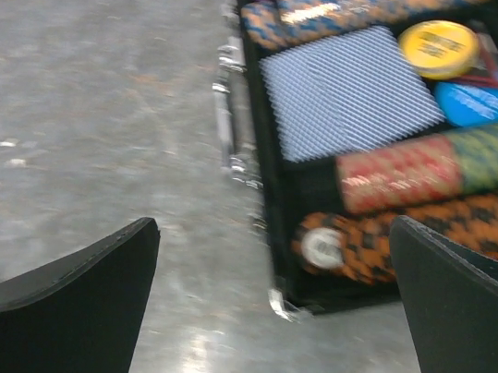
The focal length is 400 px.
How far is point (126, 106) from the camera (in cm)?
34.9
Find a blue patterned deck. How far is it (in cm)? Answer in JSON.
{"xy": [350, 90], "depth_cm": 28.2}
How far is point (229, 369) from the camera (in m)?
0.256
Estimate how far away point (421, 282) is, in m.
0.119
